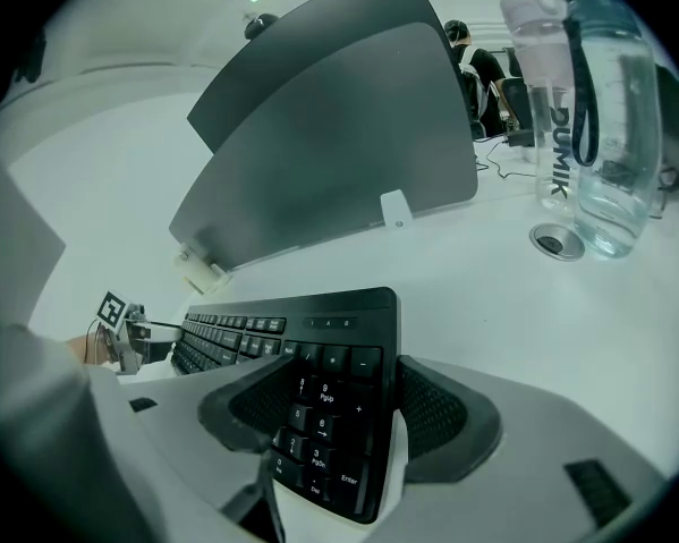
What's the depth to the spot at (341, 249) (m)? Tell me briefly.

The estimated depth of the spot at (341, 249) from the camera is 0.29 m.

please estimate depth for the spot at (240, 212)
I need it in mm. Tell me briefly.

From where the picture was taken, the spot at (240, 212) is about 331 mm away.

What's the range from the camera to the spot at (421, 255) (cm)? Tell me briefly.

The spot at (421, 255) lies at roughly 20 cm from the camera.

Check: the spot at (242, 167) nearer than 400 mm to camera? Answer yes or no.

yes

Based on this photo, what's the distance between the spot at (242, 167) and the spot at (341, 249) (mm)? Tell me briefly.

The spot at (242, 167) and the spot at (341, 249) sit about 235 mm from each other.

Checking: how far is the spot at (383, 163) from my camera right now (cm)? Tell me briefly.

The distance between the lens and the spot at (383, 163) is 20 cm.

